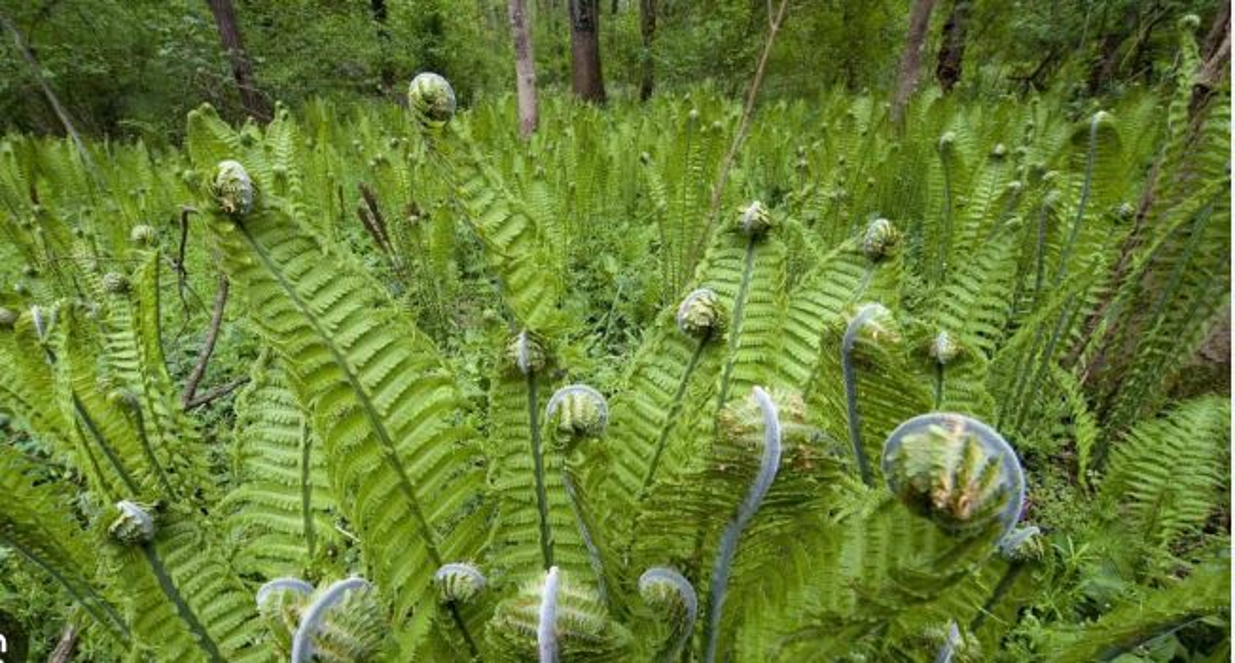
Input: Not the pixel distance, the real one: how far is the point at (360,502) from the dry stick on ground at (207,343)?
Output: About 851 mm apart.
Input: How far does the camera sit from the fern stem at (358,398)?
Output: 883 mm or so.
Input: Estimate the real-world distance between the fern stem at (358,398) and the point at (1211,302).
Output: Close to 1635 mm.
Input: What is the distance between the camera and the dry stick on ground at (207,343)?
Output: Close to 1570 mm.
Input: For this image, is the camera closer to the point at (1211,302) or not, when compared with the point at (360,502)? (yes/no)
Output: no
